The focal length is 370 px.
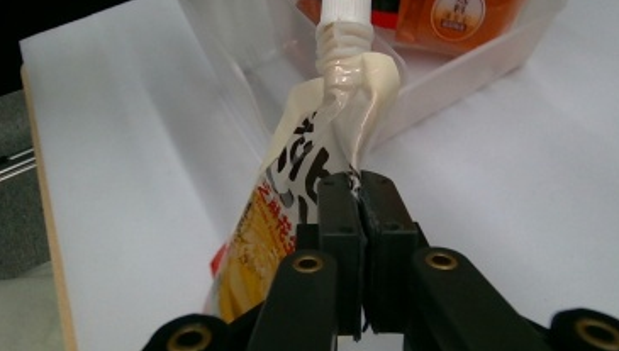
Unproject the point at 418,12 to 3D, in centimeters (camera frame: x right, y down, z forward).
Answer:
(7.5, -11.3, 25.2)

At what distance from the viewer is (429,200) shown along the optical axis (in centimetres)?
22.2

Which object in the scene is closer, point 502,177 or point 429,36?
point 502,177

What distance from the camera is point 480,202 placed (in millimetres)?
218

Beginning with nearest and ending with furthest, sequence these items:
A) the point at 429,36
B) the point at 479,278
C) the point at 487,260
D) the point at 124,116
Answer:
the point at 479,278
the point at 487,260
the point at 429,36
the point at 124,116

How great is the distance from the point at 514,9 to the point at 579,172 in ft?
0.383

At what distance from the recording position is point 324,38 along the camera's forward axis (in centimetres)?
13.9

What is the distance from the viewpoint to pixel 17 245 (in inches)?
40.03

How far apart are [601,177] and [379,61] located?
0.619 ft

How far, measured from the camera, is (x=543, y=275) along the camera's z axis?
192 mm

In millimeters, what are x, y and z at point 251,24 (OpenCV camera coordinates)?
(-43, -114, 278)

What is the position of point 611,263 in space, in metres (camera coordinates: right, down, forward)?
(0.163, 0.048, 0.192)

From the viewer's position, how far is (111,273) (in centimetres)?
21.7

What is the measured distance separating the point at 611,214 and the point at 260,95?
0.242m

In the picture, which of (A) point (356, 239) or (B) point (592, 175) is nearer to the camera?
(A) point (356, 239)

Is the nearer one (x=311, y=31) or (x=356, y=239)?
(x=356, y=239)

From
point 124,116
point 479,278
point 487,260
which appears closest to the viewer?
point 479,278

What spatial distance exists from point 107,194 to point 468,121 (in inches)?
9.84

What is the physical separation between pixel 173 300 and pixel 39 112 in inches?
8.11

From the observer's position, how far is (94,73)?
31.7 centimetres

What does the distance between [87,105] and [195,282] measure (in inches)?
7.19

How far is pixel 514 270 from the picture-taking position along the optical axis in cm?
19.5

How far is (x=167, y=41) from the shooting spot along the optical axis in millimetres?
332
